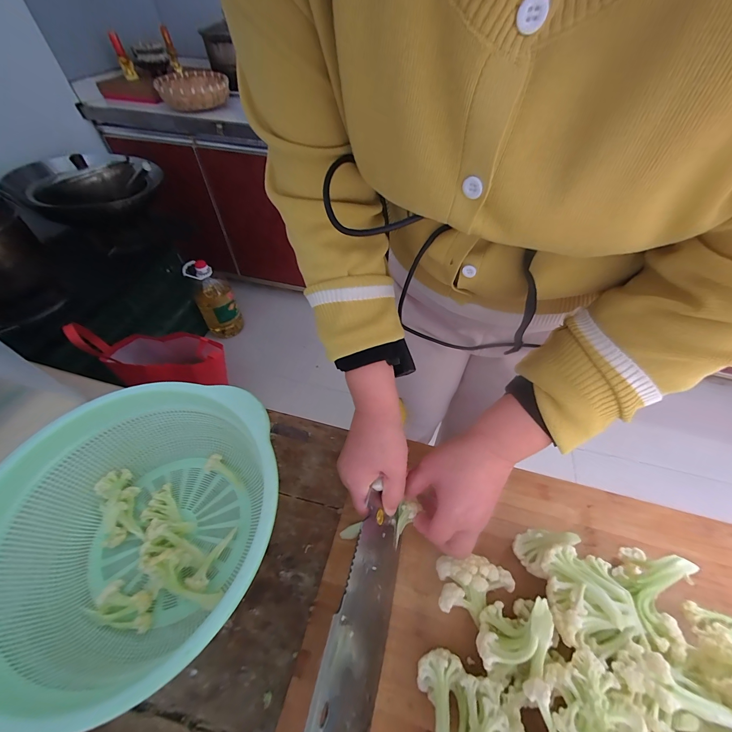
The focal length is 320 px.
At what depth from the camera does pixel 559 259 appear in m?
0.27

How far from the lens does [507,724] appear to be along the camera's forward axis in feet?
0.81

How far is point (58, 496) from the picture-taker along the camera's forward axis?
36.2 cm

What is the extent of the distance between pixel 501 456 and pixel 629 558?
0.21m

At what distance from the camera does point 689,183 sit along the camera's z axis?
6.17 inches

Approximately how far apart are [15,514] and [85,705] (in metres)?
0.20

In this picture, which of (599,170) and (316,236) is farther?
(316,236)

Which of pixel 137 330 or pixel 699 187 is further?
pixel 137 330

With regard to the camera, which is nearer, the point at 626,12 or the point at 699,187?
the point at 626,12

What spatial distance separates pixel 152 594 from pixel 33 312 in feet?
3.29

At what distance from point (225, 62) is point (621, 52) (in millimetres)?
1600

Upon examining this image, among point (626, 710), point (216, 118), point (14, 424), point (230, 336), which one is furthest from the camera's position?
point (230, 336)

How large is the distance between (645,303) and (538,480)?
0.27 m

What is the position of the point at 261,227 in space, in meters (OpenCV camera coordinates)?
(-0.491, -0.650, 1.493)

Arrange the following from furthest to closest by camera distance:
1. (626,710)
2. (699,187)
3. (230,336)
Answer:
(230,336), (626,710), (699,187)

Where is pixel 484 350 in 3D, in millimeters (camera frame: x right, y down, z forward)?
(179, -23, 483)

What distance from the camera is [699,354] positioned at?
221 mm

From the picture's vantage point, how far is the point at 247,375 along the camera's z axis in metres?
1.47

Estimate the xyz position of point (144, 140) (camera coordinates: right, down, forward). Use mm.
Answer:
(-922, -939, 1328)

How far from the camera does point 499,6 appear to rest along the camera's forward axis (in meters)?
0.14

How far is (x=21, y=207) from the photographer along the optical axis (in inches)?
34.40

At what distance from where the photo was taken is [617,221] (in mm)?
181

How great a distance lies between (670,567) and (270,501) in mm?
401
